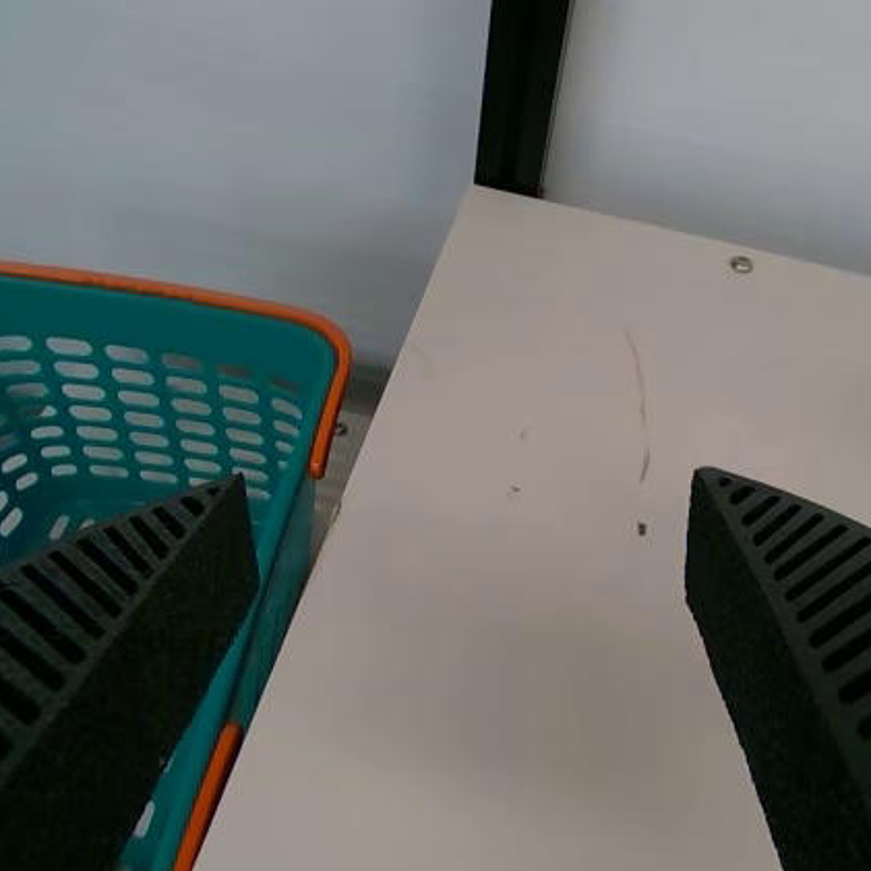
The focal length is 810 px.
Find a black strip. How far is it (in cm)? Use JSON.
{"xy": [526, 40], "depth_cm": 42.5}
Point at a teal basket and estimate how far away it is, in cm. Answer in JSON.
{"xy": [42, 402], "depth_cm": 51.6}
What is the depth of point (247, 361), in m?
0.488
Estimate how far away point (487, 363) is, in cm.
40.3
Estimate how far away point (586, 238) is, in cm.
47.5
